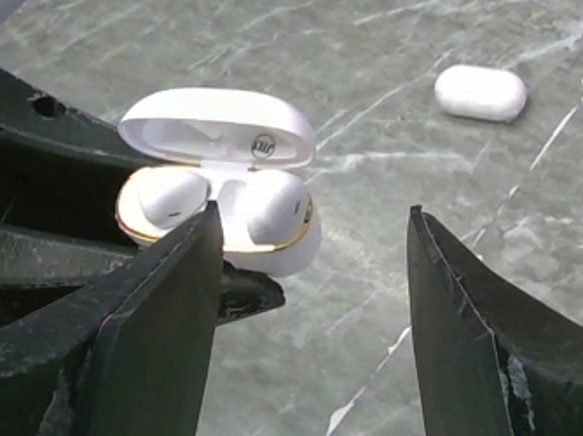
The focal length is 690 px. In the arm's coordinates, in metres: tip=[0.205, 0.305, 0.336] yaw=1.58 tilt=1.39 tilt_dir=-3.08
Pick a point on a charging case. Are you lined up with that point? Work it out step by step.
Charging case: pixel (227, 133)
Where the gripper would land, going straight down: (456, 421)
Error right in the image ≈ -0.028 m
Error up in the image ≈ 0.034 m
Image right, in the arm's axes = (cos(yaw), sin(yaw)) = (cos(1.58), sin(1.58)) = (-0.009, 1.000)
Image up, in the arm's axes = (-sin(yaw), cos(yaw)) = (-1.000, -0.009)
Move = error right · image right + error up · image up = -0.028 · (-0.009, 1.000) + 0.034 · (-1.000, -0.009) = (-0.034, -0.028) m
Goal = tip + move = (0.205, 0.305) + (-0.034, -0.028) = (0.171, 0.277) m
Length of the move = √((-0.034)² + (-0.028)²) = 0.044 m
Lined up (within 0.02 m)? 0.044 ≥ 0.02, so no
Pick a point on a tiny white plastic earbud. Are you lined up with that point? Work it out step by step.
Tiny white plastic earbud: pixel (274, 199)
Where the gripper would land, going straight down: (456, 421)
Error right in the image ≈ -0.016 m
Error up in the image ≈ 0.017 m
Image right, in the arm's axes = (cos(yaw), sin(yaw)) = (cos(1.58), sin(1.58)) = (-0.009, 1.000)
Image up, in the arm's axes = (-sin(yaw), cos(yaw)) = (-1.000, -0.009)
Move = error right · image right + error up · image up = -0.016 · (-0.009, 1.000) + 0.017 · (-1.000, -0.009) = (-0.017, -0.016) m
Goal = tip + move = (0.205, 0.305) + (-0.017, -0.016) = (0.188, 0.289) m
Length of the move = √((-0.017)² + (-0.016)²) = 0.023 m
Lined up (within 0.02 m)? 0.023 ≥ 0.02, so no
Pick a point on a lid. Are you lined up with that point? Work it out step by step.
Lid: pixel (180, 124)
Where the gripper would land, going straight down: (456, 421)
Error right in the image ≈ -0.041 m
Error up in the image ≈ 0.037 m
Image right, in the arm's axes = (cos(yaw), sin(yaw)) = (cos(1.58), sin(1.58)) = (-0.009, 1.000)
Image up, in the arm's axes = (-sin(yaw), cos(yaw)) = (-1.000, -0.009)
Move = error right · image right + error up · image up = -0.041 · (-0.009, 1.000) + 0.037 · (-1.000, -0.009) = (-0.037, -0.041) m
Goal = tip + move = (0.205, 0.305) + (-0.037, -0.041) = (0.168, 0.264) m
Length of the move = √((-0.037)² + (-0.041)²) = 0.055 m
Lined up (within 0.02 m)? 0.055 ≥ 0.02, so no
